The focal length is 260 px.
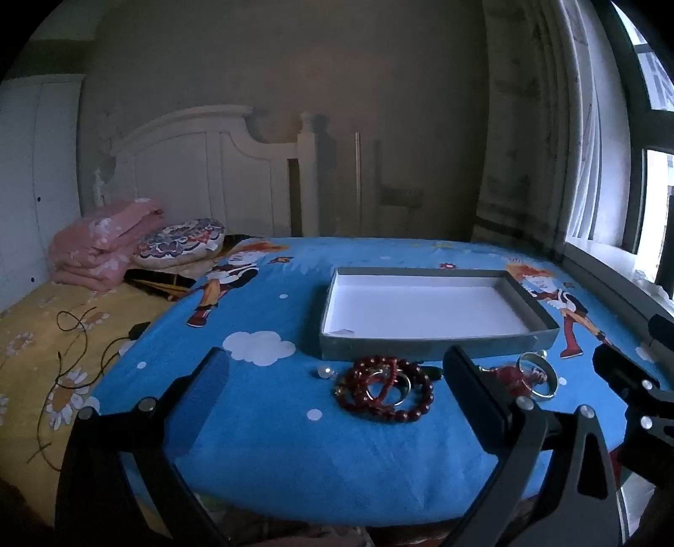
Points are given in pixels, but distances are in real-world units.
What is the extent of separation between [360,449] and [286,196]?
1.030m

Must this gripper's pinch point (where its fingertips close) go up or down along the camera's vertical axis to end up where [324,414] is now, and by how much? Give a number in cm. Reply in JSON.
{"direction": "down", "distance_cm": 8.2}

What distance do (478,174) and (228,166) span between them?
1.102 metres

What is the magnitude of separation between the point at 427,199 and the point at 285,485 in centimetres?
109.1

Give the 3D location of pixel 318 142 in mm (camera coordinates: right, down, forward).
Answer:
(-75, -557, 977)

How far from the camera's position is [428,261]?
510 mm

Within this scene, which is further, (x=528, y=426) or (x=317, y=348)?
(x=317, y=348)

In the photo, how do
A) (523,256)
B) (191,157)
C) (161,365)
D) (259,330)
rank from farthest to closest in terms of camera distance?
(191,157) > (523,256) > (259,330) > (161,365)

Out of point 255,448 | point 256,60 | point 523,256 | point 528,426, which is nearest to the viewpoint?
point 528,426

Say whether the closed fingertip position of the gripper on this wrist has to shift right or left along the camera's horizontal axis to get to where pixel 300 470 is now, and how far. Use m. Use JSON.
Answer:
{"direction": "left", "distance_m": 0.026}

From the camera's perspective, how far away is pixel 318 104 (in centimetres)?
91.3

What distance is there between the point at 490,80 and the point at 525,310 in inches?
34.71

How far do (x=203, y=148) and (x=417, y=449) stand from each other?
4.233ft

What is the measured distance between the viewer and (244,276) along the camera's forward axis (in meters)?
0.453

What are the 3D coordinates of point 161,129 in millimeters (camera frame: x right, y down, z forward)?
(-882, -746, 933)

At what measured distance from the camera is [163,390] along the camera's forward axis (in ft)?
0.674

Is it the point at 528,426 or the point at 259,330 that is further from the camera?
the point at 259,330

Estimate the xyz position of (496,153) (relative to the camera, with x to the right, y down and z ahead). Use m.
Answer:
(0.542, -0.419, 0.687)

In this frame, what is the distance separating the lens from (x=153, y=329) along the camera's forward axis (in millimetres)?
298

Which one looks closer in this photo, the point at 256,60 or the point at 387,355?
the point at 387,355

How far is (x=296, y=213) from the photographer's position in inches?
42.90

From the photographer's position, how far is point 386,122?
0.916 meters

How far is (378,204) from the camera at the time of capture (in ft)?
3.464

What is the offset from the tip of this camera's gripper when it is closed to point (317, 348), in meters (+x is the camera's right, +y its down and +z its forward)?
(-0.020, 0.044, 0.150)

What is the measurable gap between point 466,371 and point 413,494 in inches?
4.90

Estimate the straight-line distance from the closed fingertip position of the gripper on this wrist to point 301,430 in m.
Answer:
0.108

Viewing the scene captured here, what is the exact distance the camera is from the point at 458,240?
3.512ft
